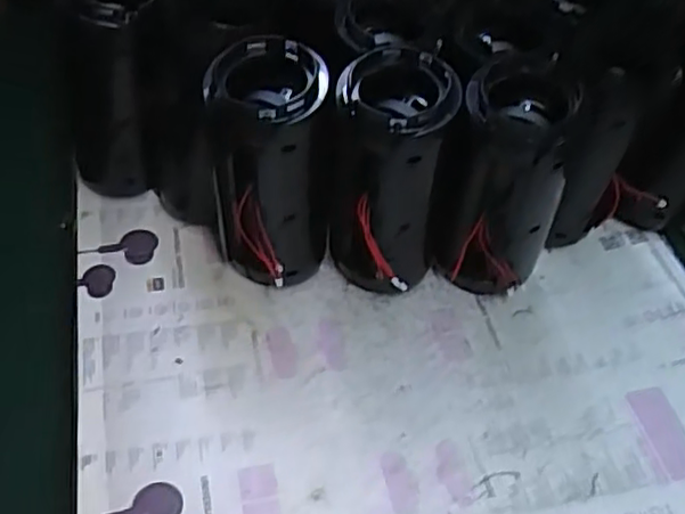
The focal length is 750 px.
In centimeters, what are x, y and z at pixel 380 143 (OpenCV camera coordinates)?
(1.9, -5.8, 38.3)

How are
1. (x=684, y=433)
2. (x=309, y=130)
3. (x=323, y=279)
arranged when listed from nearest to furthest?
(x=309, y=130) → (x=684, y=433) → (x=323, y=279)

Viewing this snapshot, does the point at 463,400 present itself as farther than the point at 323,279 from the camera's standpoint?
No

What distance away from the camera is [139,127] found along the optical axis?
0.468 meters

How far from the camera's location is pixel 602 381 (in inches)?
17.36

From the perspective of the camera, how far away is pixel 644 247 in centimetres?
50.8

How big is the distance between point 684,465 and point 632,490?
0.117 ft

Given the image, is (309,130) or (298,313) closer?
(309,130)

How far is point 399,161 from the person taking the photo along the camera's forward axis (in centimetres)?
37.2

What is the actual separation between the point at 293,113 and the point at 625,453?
0.832 feet

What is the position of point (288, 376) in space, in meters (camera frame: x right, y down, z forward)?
(-0.030, 0.068, 0.427)

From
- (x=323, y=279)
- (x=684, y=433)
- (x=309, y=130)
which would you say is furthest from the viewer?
(x=323, y=279)

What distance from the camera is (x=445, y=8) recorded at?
0.458m

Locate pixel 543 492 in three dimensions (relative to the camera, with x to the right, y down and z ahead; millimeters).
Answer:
(104, 122, 388)

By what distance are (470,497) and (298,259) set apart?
6.36 inches

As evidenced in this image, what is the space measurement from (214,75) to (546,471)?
267 mm

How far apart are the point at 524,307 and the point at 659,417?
100 millimetres

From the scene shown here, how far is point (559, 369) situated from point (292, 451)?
0.167m

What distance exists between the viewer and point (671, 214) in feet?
1.629

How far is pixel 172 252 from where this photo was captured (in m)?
0.480

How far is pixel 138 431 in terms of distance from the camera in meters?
0.389

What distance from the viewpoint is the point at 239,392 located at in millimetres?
417
